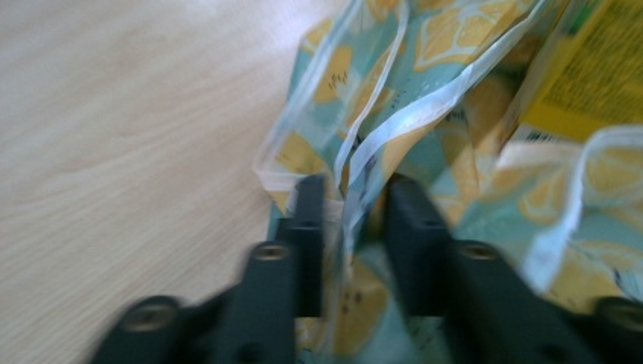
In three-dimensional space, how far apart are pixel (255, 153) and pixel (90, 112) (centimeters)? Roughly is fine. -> Roughly 10cm.
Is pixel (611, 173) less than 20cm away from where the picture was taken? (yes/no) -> Yes.
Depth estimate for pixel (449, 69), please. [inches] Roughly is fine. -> Roughly 5in.
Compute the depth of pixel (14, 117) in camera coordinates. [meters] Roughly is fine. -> Roughly 0.18m.
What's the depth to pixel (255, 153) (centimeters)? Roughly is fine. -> Roughly 16cm.
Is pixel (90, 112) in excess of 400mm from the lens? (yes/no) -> No.
